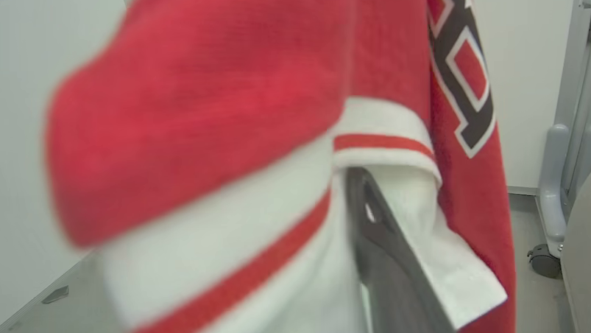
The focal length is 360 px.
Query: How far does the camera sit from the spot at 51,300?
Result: ~0.855m
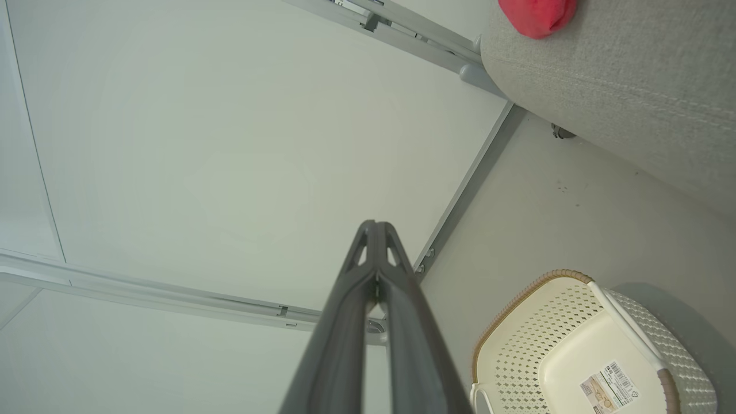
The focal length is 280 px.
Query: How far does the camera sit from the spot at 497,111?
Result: ~0.749m
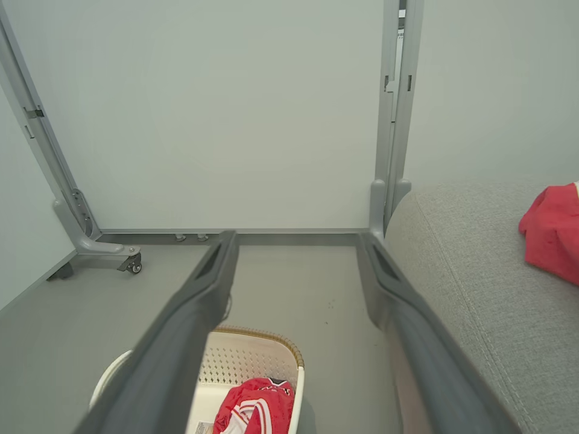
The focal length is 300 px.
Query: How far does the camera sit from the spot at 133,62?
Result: ~0.745m
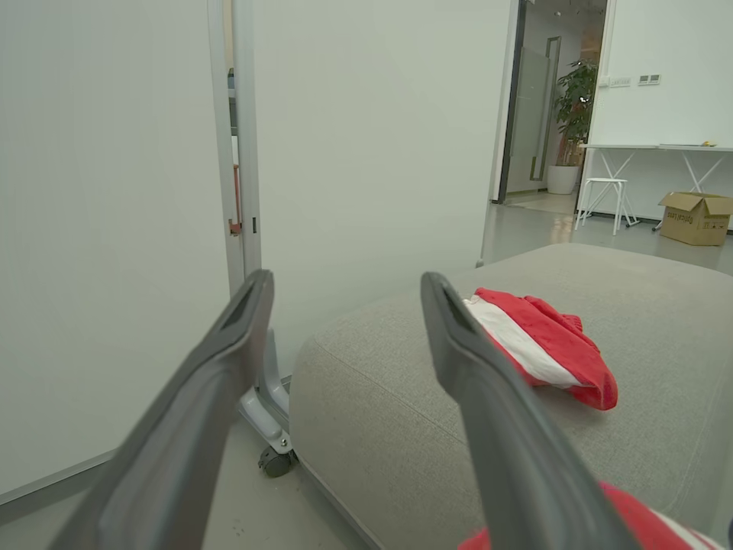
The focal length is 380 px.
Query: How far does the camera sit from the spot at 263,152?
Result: ~0.761m
